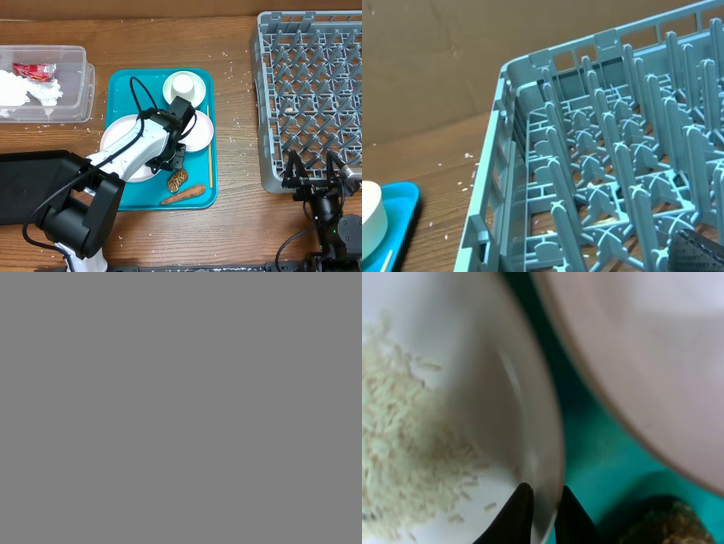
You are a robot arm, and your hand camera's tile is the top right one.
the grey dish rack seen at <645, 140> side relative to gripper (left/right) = right
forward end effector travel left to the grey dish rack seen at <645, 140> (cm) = 29
